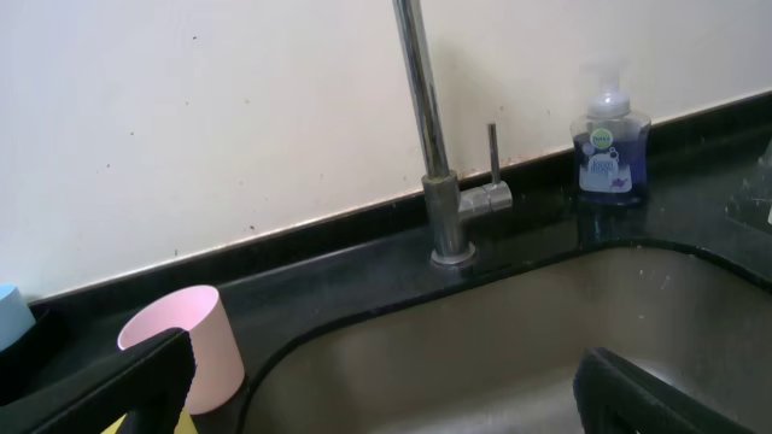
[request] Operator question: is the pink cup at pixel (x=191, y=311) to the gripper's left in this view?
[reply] yes
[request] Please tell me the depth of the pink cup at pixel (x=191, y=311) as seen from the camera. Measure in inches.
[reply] 13.6 in
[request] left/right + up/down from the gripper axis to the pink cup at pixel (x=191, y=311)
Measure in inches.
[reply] 6.8 in to the left; 6.2 in down
